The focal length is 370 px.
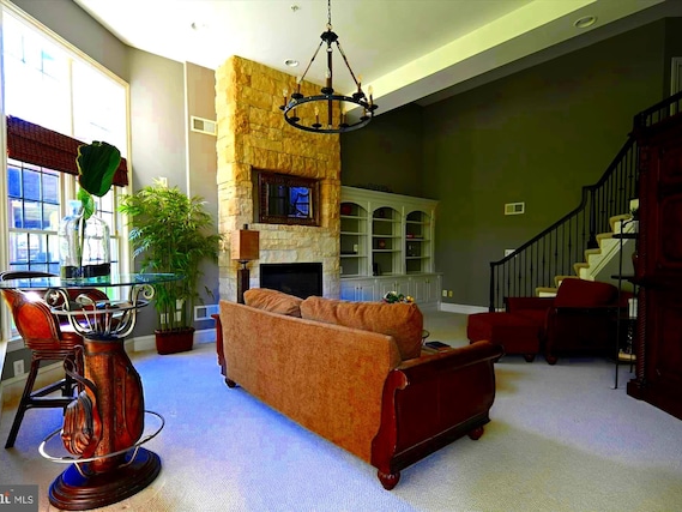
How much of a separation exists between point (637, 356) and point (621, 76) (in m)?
4.76

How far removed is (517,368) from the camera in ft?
12.5

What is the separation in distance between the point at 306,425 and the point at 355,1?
3816 millimetres

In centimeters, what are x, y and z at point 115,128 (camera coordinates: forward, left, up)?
(429, 262, 148)

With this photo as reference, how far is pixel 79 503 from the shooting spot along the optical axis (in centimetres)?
172

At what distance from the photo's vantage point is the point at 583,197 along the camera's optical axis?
18.7 feet

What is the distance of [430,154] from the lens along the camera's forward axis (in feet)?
26.3

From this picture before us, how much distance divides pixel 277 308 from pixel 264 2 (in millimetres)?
3081

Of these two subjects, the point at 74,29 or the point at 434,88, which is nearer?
the point at 74,29

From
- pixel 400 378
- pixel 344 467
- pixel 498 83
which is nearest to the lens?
pixel 400 378

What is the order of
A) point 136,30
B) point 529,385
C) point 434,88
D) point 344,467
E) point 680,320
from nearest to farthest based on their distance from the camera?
point 344,467 < point 680,320 < point 529,385 < point 136,30 < point 434,88

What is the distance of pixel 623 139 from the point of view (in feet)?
18.5

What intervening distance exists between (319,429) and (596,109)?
6.52 metres

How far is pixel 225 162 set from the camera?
483 centimetres

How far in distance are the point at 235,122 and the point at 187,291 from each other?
2209 mm

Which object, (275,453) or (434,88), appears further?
(434,88)

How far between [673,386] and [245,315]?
321 cm

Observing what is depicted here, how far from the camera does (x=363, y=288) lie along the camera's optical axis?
6502mm

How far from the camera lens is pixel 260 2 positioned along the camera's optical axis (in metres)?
3.66

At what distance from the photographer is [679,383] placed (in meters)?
2.69

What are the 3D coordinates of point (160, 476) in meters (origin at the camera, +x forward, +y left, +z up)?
(1.96, 0.96, -1.17)

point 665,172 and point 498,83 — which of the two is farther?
point 498,83

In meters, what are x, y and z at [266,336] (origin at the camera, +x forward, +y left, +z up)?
(2.56, 0.52, -0.56)
